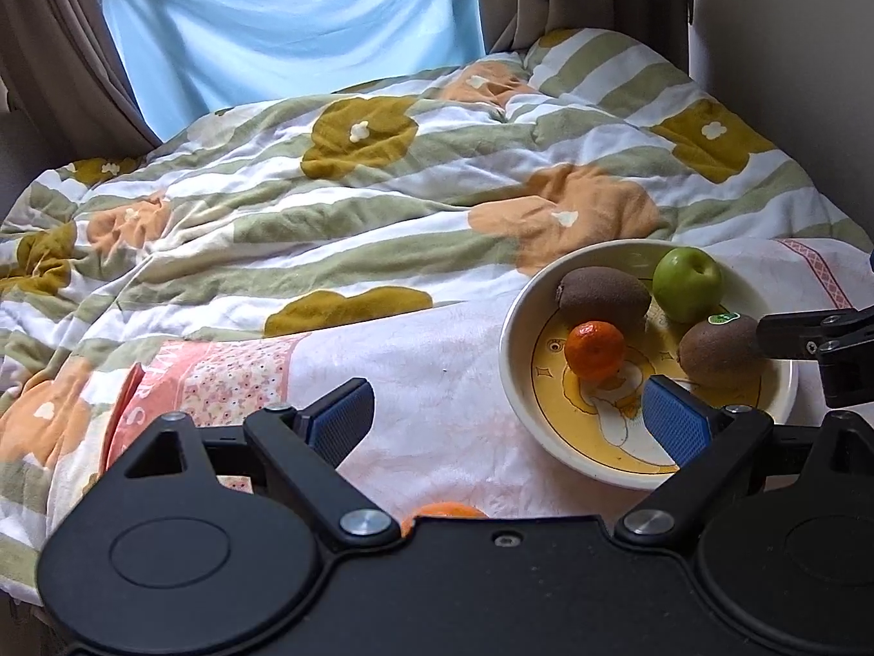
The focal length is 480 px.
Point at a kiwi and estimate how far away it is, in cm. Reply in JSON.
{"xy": [606, 294], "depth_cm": 32.5}
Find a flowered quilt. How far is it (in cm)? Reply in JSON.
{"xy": [430, 189], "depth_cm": 80.2}
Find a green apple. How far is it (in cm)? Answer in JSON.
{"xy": [688, 277], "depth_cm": 31.2}
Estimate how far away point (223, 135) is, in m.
1.038
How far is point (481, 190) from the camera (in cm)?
78.8
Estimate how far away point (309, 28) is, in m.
1.225
